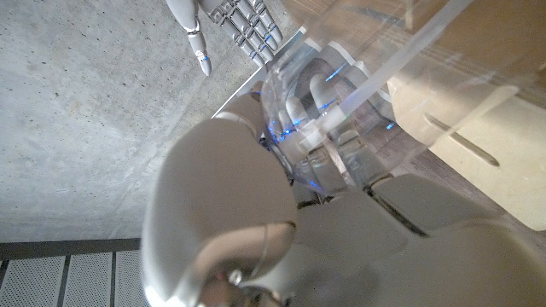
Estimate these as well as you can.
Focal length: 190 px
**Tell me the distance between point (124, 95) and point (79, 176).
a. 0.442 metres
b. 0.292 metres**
a. 0.442 metres

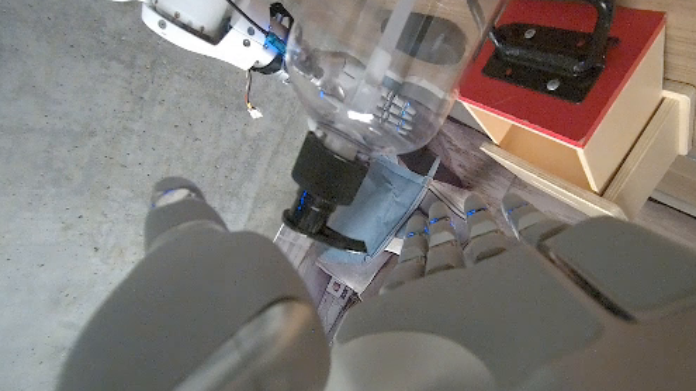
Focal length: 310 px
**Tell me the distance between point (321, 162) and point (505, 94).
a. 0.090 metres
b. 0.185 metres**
b. 0.185 metres

